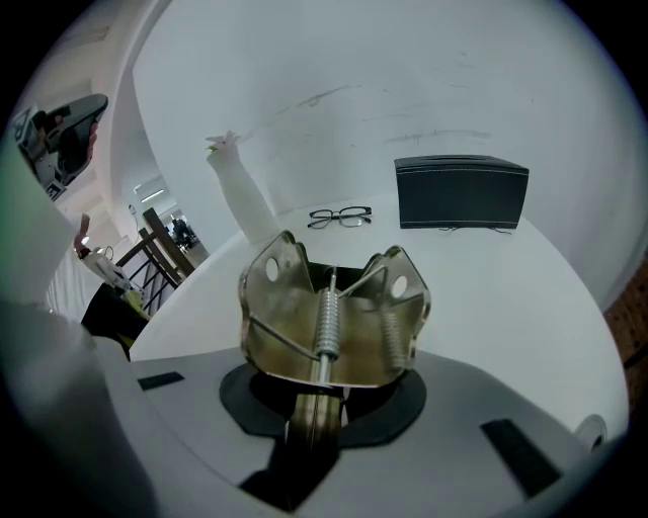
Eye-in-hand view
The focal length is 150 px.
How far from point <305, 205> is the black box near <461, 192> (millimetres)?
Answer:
~399mm
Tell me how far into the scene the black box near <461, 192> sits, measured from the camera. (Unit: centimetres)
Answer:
~15.8cm
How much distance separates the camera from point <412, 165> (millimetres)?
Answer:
~168mm
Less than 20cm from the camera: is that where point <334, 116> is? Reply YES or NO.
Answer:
NO
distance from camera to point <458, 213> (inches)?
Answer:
~7.0in
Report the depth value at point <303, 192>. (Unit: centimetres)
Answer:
~43.8cm
